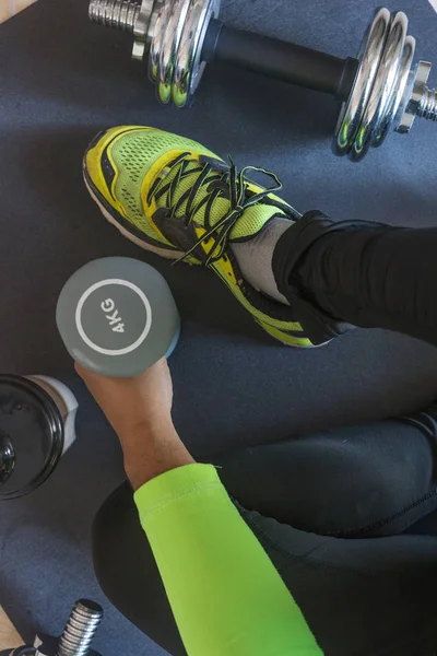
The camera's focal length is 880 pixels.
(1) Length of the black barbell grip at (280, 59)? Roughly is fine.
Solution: ~13 cm.
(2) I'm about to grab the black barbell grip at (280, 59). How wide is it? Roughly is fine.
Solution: ~3 cm.
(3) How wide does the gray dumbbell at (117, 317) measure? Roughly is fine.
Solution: ~10 cm.
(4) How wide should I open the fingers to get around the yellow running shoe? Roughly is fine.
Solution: ~10 cm.
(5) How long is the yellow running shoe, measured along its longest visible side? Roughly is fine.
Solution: ~26 cm.
